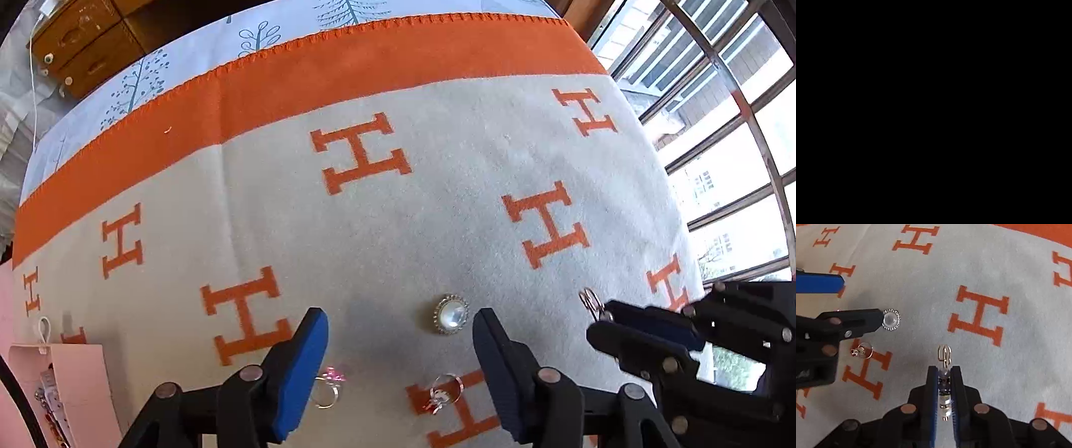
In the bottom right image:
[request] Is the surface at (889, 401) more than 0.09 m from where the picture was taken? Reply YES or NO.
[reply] YES
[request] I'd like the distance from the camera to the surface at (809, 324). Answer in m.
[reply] 0.085 m
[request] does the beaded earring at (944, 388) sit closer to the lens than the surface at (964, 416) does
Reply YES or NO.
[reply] NO
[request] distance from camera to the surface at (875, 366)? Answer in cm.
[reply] 16.4 cm
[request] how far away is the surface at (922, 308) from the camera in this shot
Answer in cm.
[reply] 16.9 cm
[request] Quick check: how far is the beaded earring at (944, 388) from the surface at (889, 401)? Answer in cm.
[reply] 6.4 cm
